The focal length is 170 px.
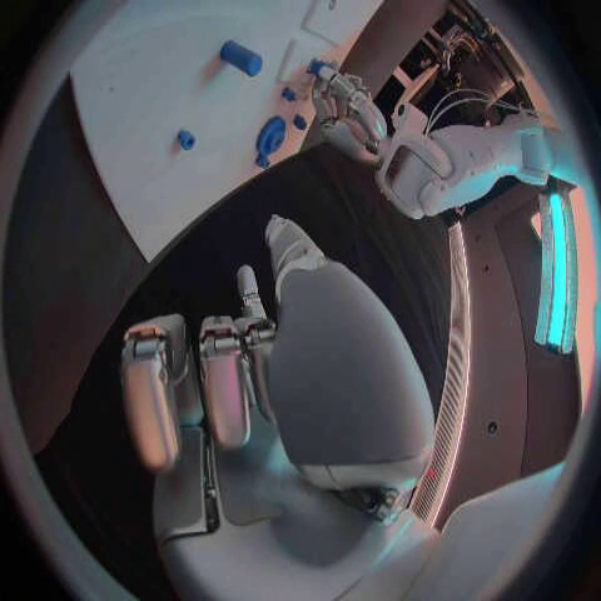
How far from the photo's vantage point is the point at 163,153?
102 millimetres

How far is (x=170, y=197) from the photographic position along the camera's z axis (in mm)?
153

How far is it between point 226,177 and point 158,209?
11.7 centimetres

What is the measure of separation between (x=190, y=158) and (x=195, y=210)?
92 mm

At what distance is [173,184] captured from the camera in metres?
0.143

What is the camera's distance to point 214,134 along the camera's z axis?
0.467 ft

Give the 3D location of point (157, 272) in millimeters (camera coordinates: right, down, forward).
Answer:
(-227, -38, 222)

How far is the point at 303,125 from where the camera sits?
0.823ft

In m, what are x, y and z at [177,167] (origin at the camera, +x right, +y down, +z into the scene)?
(-0.123, -0.112, 0.130)

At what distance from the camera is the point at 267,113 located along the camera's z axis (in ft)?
0.609

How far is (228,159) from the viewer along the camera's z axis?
20.0cm

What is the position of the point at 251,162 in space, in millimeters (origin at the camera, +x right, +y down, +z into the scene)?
(-77, -194, 251)

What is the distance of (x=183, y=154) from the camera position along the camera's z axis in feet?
0.410

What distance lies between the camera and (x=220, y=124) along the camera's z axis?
0.139 metres
